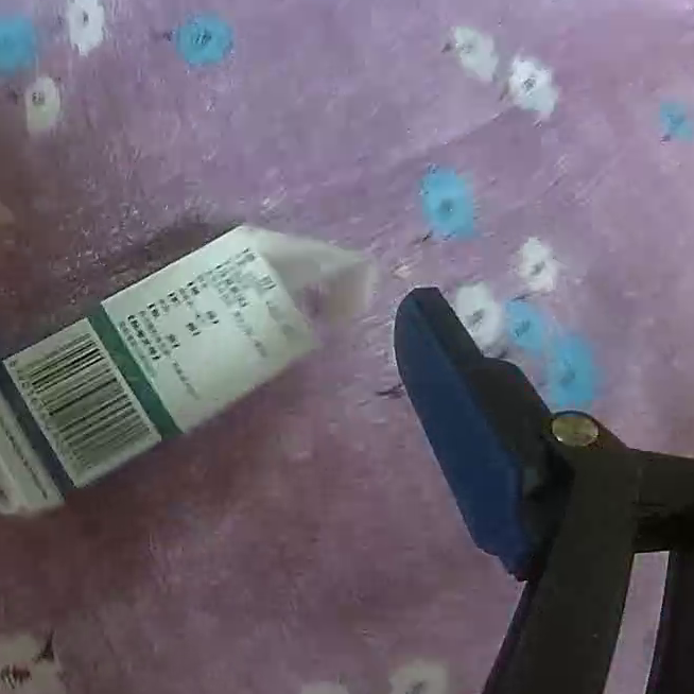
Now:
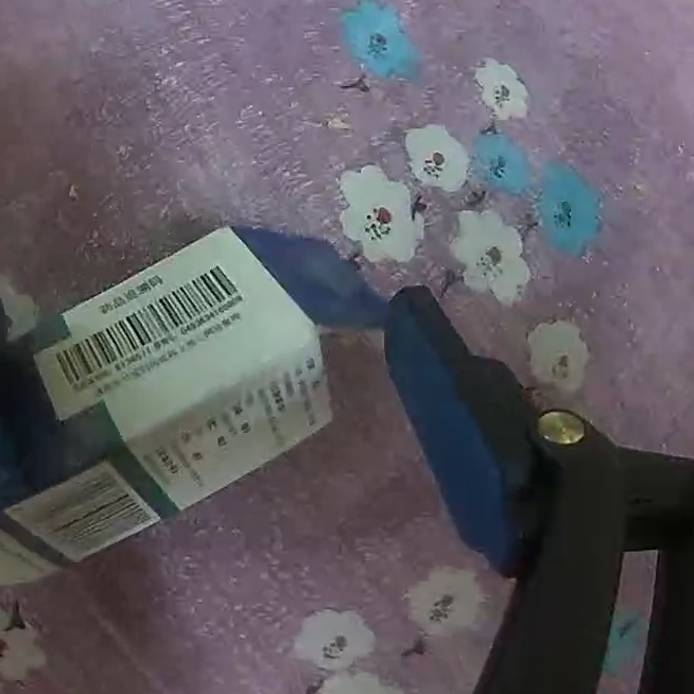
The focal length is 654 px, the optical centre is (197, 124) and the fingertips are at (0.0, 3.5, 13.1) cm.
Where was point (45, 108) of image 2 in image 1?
[156, 202]
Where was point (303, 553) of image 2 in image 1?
[311, 628]
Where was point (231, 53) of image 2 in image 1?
[326, 189]
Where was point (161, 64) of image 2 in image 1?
[265, 185]
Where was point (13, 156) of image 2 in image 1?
[120, 240]
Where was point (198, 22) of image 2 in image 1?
[302, 154]
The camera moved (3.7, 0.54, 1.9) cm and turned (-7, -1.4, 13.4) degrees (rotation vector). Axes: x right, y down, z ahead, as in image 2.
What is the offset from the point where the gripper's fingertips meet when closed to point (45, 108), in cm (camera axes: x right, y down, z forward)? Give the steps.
Match in image 1: (156, 202)
Lens distortion: small
Corrected for the turn = (156, 202) rotated by (7, 1.4, -13.4) degrees = (182, 128)
Shift in x = 182 − 45 = 137 px
Pixels from centre = 182 − 197 = -15 px
Depth = (focal length × move right − pixels from centre × move ahead) / shift = (654 × 3.7 − (-15) × 1.9) / 137 = (2419.8 − (-28.5)) / 137 = 2448.3 / 137 = 17.9 cm
Right of the camera = (x − centre x) × depth / focal length = (45 − 197) × 17.9 / 654 = -4.2 cm
Down from the camera = (y − centre y) × depth / focal length = (108 − 124) × 17.9 / 654 = -0.4 cm
From the fingertips = (right, down, depth) − fingertips = (-4.2, -0.4, 17.9) − (0.0, 3.5, 13.1) = (-4.2, -3.9, 4.8) cm
Between the fingers? no
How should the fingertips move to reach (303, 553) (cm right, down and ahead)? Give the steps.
Match in image 1: (311, 628)
Lens distortion: too large to triangulate
Estimated depth ≈ 12.6 cm
Right of the camera ≈ 2.5 cm
Down from the camera ≈ 9.9 cm
From the fingertips = (right, down, depth) − fingertips = (2.5, 9.9, 12.6) − (0.0, 3.5, 13.1) = (2.5, 6.4, -0.5) cm
Between the fingers? no
